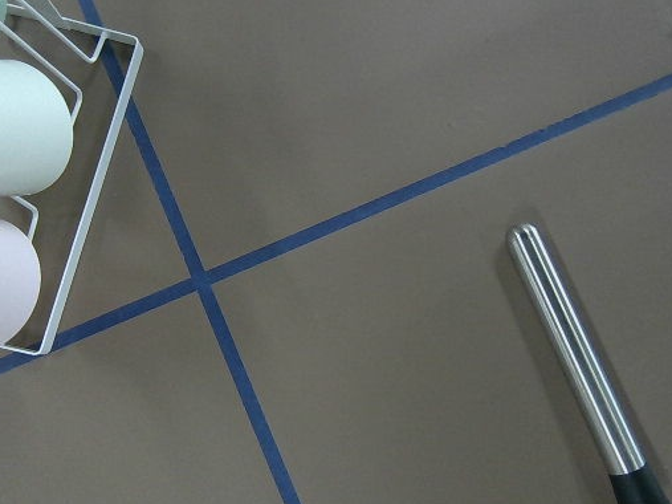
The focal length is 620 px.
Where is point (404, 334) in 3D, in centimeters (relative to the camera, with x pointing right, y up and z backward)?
(4.7, -5.7, -42.2)

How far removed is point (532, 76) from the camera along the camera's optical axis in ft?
1.48

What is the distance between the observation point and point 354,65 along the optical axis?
17.67 inches

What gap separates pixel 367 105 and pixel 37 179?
0.23m

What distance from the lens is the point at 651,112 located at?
45.2 centimetres

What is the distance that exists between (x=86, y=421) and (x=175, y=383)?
6.2cm

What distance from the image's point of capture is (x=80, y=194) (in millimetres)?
427

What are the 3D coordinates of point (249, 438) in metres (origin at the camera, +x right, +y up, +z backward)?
(-0.057, -0.124, -0.409)

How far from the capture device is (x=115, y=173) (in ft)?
1.42

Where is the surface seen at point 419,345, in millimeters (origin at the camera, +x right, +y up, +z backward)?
(57, -64, -422)

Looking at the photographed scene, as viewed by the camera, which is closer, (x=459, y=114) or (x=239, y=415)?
(x=239, y=415)

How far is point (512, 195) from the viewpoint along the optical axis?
43.9cm

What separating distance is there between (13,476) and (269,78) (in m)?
0.32

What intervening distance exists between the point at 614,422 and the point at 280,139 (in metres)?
0.29

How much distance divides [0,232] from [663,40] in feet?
1.53

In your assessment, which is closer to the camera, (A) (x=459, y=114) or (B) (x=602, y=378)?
(B) (x=602, y=378)

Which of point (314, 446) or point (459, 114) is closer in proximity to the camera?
point (314, 446)

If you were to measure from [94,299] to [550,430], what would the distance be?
1.055ft

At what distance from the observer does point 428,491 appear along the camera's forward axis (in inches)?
16.06

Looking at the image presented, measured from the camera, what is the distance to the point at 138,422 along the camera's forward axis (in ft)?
1.34

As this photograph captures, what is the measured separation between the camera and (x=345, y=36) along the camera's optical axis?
452 millimetres
